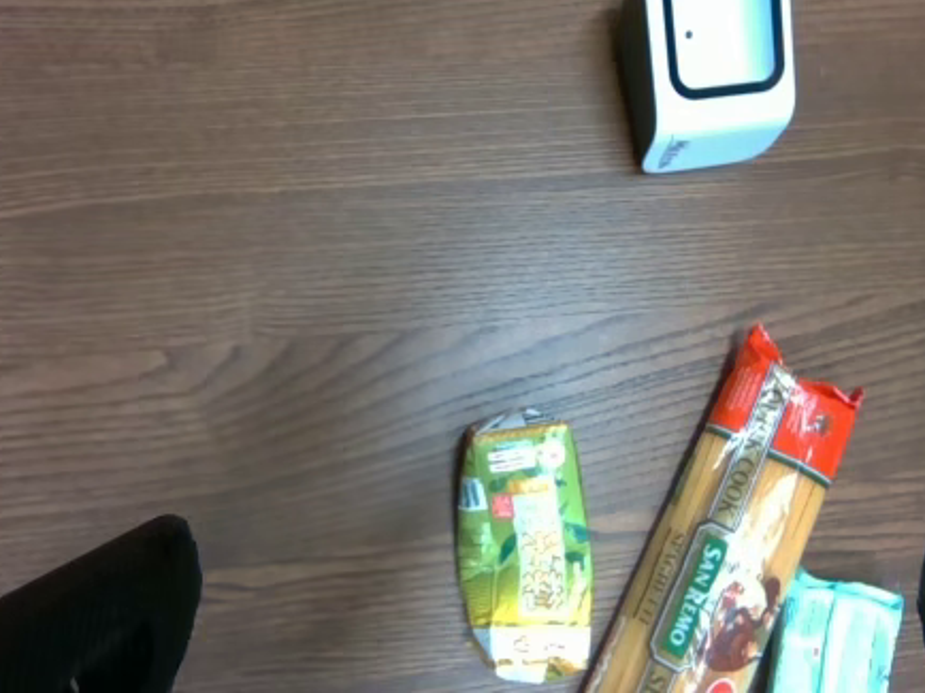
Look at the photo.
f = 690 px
[request] Tell me the distance from the viewpoint to the pasta packet at column 521, row 504.
[reply] The photo places the pasta packet at column 521, row 504 at a depth of 37.3 cm.
[request] You're trying to reach the small white box at column 706, row 35. Move left or right?
[reply] The small white box at column 706, row 35 is positioned to the gripper's right.
[request] Forward gap along the tool axis between gripper tips and the small white box at column 706, row 35?
[reply] The approach depth from the fingertips to the small white box at column 706, row 35 is about 35.0 cm.
[request] Is the pasta packet at column 521, row 504 further left than the gripper is?
[reply] yes
[request] Where is the small white box at column 706, row 35 vertically relative to where my hand is pointing, in the wrist camera image?
[reply] In the end effector frame, the vertical misalignment between the approach axis and the small white box at column 706, row 35 is 4.1 cm up.
